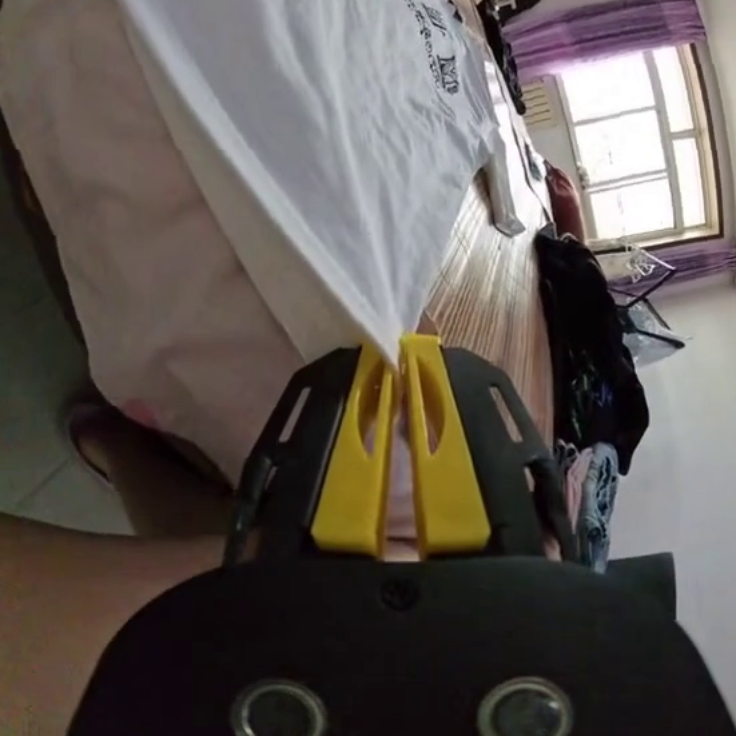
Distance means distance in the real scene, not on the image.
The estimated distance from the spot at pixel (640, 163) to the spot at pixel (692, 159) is 3.1 ft.
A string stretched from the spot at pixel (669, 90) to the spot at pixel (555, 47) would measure 6.5 ft.
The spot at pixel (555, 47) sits 11.9 ft from the camera.
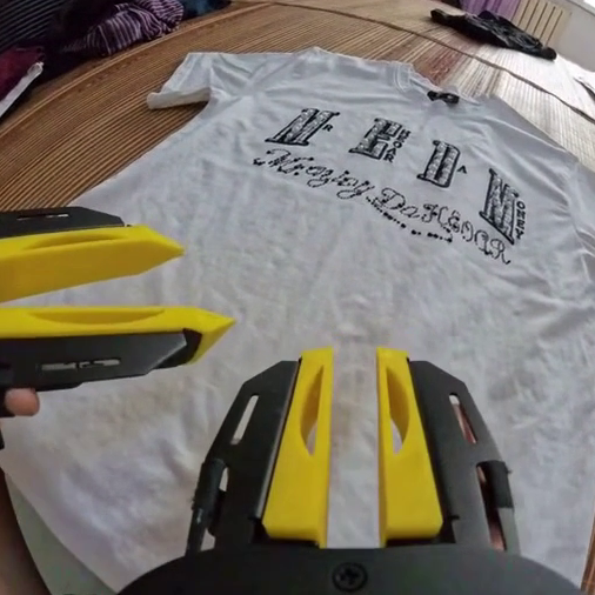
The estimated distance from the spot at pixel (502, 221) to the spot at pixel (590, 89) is 4.8 ft.
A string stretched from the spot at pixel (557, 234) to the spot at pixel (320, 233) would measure 1.3 ft.
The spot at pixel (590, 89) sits 3.2 ft from the camera.
